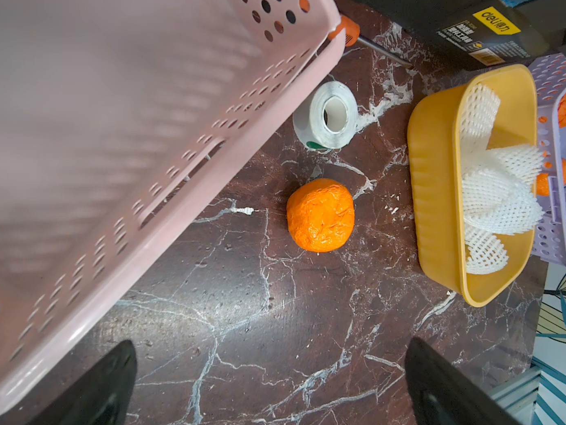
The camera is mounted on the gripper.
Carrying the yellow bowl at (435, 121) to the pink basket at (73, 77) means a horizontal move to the left in the frame.
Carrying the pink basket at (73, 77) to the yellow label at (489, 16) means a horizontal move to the right in the frame.
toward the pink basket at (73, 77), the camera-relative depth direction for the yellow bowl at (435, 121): closer
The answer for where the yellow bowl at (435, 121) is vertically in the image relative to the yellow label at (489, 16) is down.
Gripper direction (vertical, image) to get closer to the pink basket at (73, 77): up.
